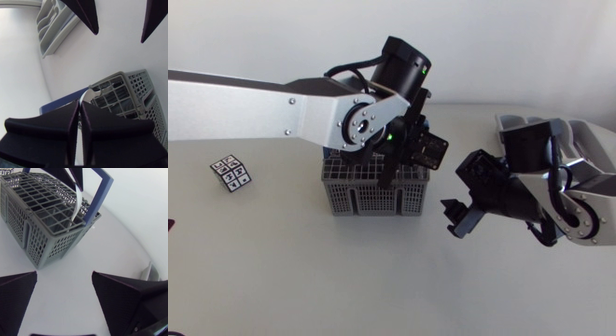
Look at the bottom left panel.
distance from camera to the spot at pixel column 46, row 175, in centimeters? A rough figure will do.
24 centimeters
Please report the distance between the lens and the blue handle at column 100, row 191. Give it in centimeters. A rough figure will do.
13 centimeters
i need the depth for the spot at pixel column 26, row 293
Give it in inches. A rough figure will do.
3 inches
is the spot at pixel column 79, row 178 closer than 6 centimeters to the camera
Nope
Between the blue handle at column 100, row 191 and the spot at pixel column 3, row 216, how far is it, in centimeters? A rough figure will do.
25 centimeters
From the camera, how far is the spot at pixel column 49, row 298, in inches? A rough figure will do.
8 inches
